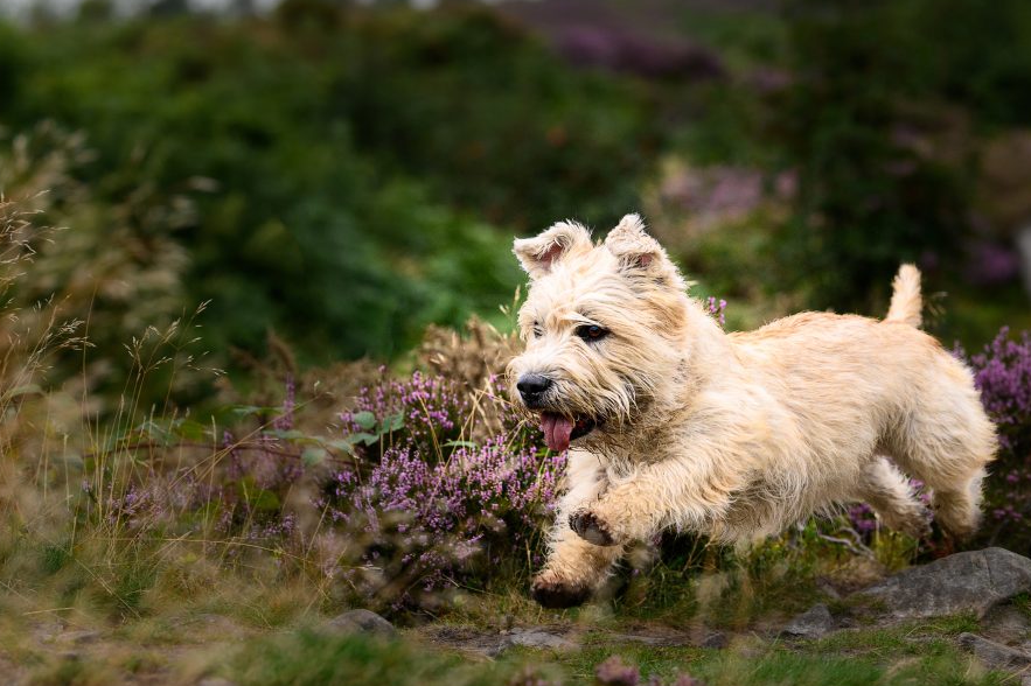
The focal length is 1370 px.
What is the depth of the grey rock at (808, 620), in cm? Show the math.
Edge pixels: (781, 633), (829, 611)
Physical span: about 22.6 cm
Apparent span = sqrt((829 - 781)^2 + (633 - 611)^2) = 53 px
Depth = focal length * physical span / apparent span = 1370 * 22.6 / 53 = 584.2 cm
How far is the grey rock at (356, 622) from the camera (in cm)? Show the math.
Edge pixels: (326, 622), (395, 630)
Physical span: about 25.0 cm
Apparent span = sqrt((395 - 326)^2 + (630 - 622)^2) = 69 px
Depth = focal length * physical span / apparent span = 1370 * 25.0 / 69 = 496.4 cm
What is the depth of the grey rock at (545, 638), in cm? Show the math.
Edge pixels: (506, 638), (574, 643)
Physical span: about 26.8 cm
Apparent span = sqrt((574 - 506)^2 + (643 - 638)^2) = 68 px
Depth = focal length * physical span / apparent span = 1370 * 26.8 / 68 = 539.9 cm
